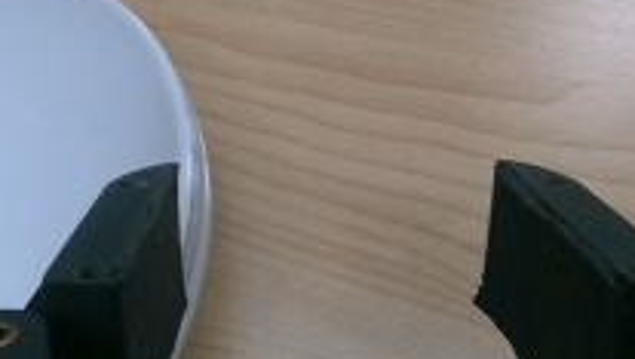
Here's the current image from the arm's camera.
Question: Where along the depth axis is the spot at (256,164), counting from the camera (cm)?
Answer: The depth is 18 centimetres.

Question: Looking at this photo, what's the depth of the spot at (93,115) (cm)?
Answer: About 16 centimetres.

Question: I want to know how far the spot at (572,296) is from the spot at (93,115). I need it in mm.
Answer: They're about 121 millimetres apart.

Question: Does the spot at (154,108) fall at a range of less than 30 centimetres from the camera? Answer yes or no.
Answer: yes

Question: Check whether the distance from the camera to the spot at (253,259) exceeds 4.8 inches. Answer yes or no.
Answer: yes

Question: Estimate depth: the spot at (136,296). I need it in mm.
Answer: About 72 millimetres from the camera.

